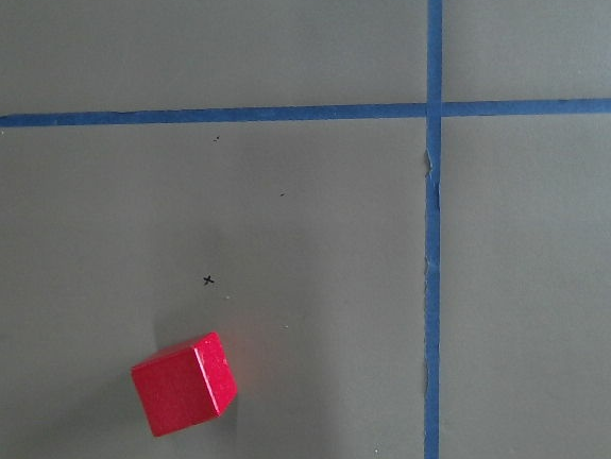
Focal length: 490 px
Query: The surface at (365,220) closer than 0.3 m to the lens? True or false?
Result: False.
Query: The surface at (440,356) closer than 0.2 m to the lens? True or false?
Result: False.
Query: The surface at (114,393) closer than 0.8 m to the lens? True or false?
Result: True.
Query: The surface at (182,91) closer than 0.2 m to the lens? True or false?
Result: False.
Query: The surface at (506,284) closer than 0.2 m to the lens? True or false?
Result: False.
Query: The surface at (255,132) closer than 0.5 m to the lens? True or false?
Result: True.
